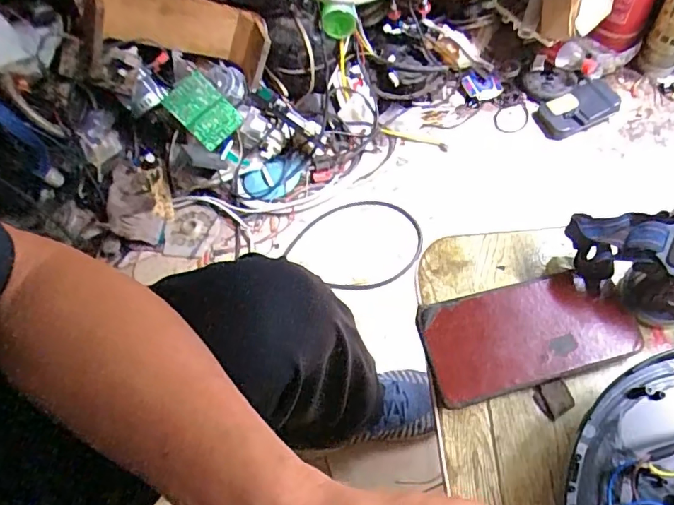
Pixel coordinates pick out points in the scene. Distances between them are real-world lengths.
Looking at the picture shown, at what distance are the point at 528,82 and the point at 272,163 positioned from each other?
62.0cm

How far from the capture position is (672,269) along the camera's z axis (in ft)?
1.053

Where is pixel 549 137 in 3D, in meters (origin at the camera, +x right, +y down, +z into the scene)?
(0.489, -0.266, 1.087)

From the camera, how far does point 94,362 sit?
0.287 m

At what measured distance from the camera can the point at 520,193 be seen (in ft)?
3.495

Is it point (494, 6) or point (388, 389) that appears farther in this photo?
point (494, 6)

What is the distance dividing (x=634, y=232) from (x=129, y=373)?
33.6 centimetres

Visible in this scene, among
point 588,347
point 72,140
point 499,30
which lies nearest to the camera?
point 588,347

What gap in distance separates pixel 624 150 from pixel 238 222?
85.6 centimetres

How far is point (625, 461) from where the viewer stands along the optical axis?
11.75 inches

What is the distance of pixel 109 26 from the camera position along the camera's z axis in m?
0.921

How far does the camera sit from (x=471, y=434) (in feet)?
1.142

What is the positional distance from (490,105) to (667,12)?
42.9 cm

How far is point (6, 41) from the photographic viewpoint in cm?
89.9

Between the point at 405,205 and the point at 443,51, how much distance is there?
0.353m

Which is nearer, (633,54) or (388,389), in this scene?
(388,389)

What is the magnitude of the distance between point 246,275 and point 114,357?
122mm

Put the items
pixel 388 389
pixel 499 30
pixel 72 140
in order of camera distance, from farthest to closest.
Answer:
pixel 499 30 > pixel 72 140 > pixel 388 389

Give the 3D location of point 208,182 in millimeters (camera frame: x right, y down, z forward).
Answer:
(-250, -139, 1038)

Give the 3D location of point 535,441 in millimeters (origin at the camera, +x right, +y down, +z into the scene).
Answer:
(143, 136, 337)

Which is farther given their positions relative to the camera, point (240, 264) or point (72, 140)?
point (72, 140)

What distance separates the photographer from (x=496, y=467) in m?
0.330

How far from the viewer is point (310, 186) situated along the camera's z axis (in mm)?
1064
